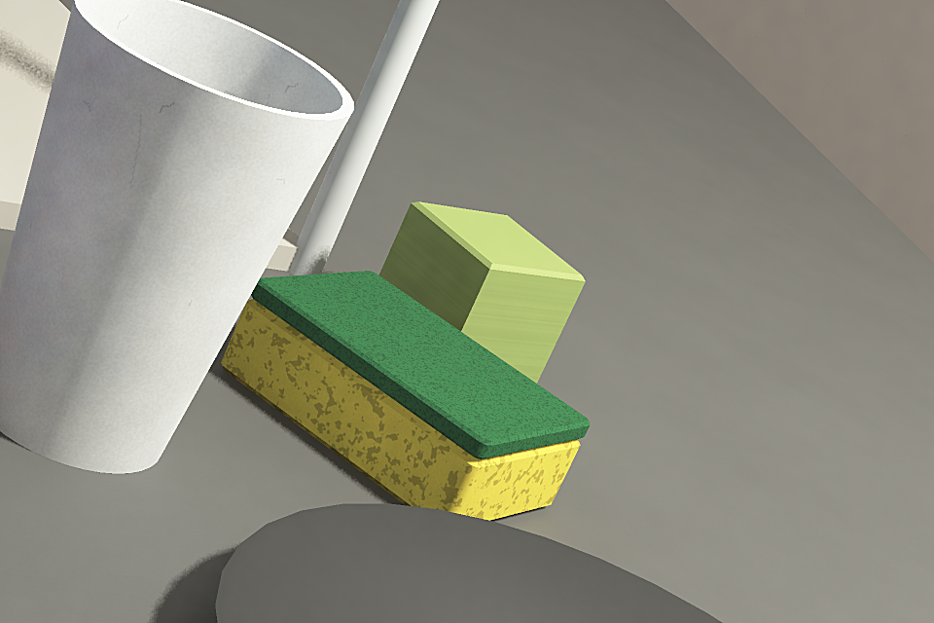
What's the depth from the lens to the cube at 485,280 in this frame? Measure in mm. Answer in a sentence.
I'd estimate 675 mm.
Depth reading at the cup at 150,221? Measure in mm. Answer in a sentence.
The cup at 150,221 sits about 505 mm away.
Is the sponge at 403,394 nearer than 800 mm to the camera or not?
Yes
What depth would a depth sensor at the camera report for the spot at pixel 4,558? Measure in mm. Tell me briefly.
Somewhere near 482 mm.
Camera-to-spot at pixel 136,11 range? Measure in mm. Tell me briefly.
Roughly 544 mm from the viewpoint.
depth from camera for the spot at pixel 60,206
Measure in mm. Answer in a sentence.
It's 512 mm away.
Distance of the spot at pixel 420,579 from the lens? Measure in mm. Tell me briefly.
Depth: 534 mm.
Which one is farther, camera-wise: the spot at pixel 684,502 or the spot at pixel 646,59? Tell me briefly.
Looks like the spot at pixel 646,59.
